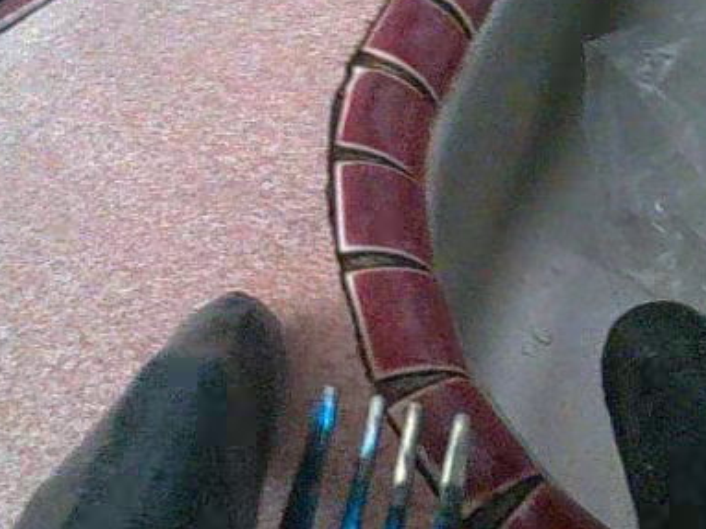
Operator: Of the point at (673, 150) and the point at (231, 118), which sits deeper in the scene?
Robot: point at (673, 150)
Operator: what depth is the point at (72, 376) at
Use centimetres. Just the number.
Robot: 10.6
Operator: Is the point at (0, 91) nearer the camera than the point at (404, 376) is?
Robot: No
